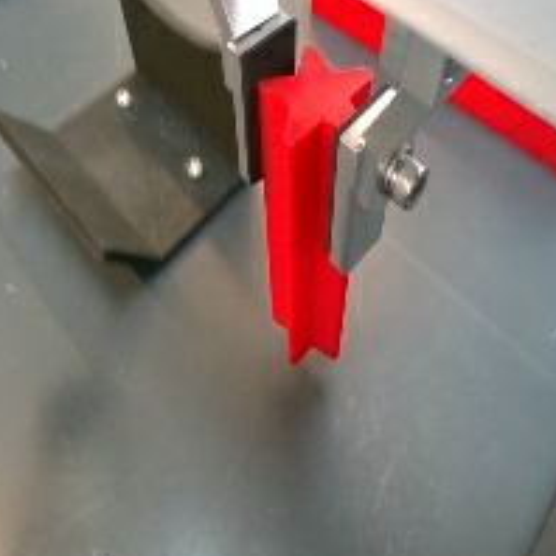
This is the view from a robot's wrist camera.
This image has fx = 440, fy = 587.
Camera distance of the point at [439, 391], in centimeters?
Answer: 21.6 centimeters.
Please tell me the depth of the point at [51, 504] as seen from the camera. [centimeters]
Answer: 19.7 centimeters.
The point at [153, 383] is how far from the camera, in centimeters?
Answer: 22.2 centimeters.
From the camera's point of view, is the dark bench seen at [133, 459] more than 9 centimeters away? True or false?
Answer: True.
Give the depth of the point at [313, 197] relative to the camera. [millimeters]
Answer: 139 millimeters.
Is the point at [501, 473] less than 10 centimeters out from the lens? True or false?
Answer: False.
